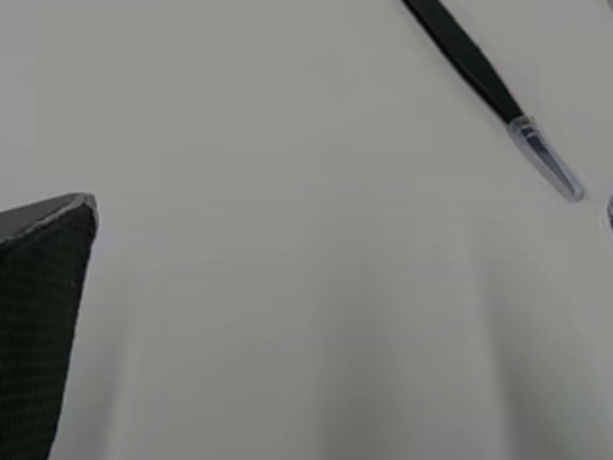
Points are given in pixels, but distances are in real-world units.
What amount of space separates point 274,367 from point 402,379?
2.3 centimetres

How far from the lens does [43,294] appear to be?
84mm

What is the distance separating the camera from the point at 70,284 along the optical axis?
3.74 inches

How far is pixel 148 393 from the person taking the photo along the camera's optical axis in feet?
0.450

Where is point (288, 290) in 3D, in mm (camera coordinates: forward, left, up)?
(150, 4, -11)

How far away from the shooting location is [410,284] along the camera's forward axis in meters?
0.149

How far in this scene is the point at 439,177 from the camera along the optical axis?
165 mm

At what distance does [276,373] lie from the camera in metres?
0.140

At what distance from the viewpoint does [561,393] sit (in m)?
0.133

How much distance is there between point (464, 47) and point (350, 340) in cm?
8.5

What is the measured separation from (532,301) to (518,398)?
1.9 cm

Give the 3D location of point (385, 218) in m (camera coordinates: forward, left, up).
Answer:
(0.159, -0.016, 0.003)

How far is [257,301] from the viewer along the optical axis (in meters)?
0.149

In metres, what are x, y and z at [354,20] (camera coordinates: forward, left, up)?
(0.201, -0.013, 0.056)

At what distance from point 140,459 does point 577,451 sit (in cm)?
7.0

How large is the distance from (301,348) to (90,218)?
5.5 cm

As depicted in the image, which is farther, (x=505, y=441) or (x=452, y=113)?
(x=452, y=113)

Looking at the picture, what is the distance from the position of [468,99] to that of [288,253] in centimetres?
5.9

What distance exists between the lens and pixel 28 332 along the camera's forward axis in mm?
79
